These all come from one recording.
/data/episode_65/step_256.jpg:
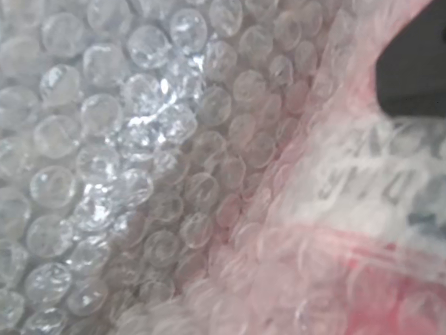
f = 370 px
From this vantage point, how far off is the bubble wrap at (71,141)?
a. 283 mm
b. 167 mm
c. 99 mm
c. 99 mm
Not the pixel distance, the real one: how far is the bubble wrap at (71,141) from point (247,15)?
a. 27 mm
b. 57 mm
b. 57 mm
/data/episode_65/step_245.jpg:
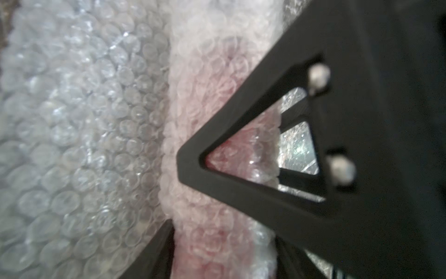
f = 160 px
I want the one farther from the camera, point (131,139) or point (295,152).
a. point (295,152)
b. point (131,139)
a. point (295,152)
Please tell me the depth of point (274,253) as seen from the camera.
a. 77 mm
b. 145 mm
a. 77 mm
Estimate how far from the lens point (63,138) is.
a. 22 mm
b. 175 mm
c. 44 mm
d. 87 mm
d. 87 mm
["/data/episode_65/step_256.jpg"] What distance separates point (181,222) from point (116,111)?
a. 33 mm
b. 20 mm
a. 33 mm
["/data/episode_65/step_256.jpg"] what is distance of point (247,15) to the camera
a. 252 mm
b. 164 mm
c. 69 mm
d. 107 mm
d. 107 mm
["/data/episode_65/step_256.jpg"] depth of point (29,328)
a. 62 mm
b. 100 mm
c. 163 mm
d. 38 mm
b. 100 mm
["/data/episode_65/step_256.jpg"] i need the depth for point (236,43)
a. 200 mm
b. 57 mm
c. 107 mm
c. 107 mm
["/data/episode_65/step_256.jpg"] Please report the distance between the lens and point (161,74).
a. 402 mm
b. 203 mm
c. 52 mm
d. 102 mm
d. 102 mm
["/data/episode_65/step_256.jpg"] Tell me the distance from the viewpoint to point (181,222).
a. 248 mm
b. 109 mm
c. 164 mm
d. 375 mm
b. 109 mm
